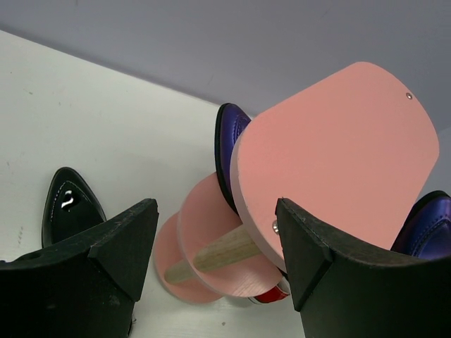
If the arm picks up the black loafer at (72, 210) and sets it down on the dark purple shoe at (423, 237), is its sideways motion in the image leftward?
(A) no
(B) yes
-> A
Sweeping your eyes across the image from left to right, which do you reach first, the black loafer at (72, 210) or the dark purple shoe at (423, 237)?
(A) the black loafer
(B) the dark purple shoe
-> A
